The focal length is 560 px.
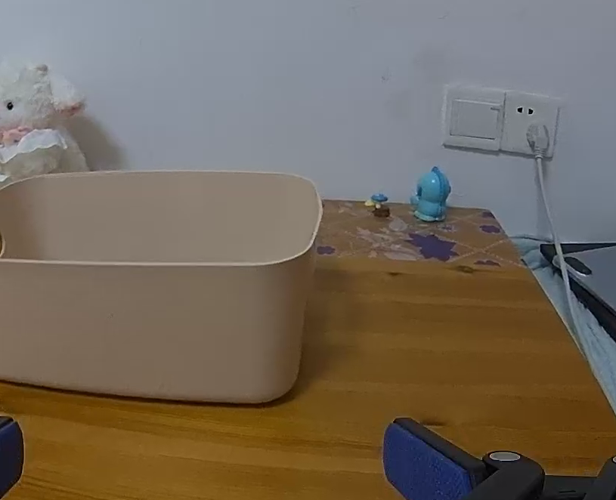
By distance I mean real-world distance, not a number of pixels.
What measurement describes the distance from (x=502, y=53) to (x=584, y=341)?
0.410 metres

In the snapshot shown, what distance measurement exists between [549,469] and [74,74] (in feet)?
2.557

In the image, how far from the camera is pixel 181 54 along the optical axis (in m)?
0.749

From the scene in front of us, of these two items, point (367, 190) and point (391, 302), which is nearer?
point (391, 302)

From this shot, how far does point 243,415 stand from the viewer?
38.4 centimetres

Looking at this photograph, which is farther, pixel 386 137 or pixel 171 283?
pixel 386 137

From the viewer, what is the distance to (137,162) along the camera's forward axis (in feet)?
2.633

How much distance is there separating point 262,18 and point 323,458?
1.976ft

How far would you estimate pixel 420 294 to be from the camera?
559 millimetres

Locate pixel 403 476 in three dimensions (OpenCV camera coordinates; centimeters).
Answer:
(2.3, 5.0, 11.7)

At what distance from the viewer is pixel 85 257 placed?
1.772 feet

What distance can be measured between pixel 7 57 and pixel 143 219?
0.461 meters

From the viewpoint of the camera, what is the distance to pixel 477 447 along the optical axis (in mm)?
359

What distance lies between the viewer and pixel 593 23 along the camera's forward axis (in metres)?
0.718

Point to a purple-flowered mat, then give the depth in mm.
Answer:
(412,233), 709 mm

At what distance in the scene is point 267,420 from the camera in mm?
379

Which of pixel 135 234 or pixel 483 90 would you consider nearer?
pixel 135 234

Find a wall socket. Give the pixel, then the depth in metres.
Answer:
(533, 120), 0.765 metres

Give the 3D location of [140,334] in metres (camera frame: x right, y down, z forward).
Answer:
(-0.110, 0.055, 0.354)

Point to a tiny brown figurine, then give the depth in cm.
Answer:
(379, 203), 75.3 cm

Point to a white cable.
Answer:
[552,214]
